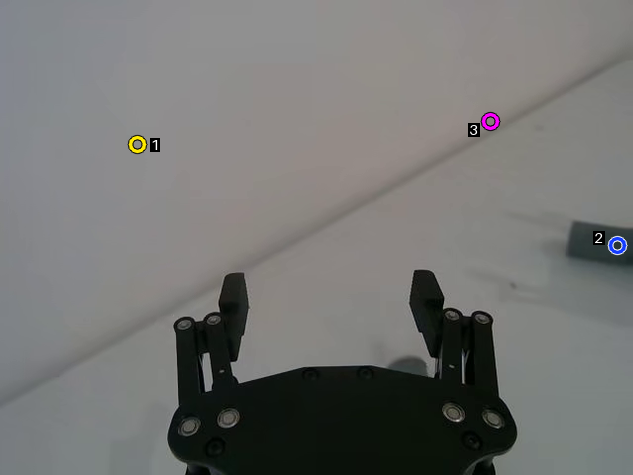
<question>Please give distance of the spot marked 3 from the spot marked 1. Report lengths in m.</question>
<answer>The vector from the spot marked 3 to the spot marked 1 has a length of 0.434 m.</answer>
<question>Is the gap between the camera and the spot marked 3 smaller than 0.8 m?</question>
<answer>yes</answer>
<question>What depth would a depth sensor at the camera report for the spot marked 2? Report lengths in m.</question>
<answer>The spot marked 2 has a depth from the camera of 0.318 m.</answer>
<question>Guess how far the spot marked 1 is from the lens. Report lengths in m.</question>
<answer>The distance between the lens and the spot marked 1 is 0.245 m.</answer>
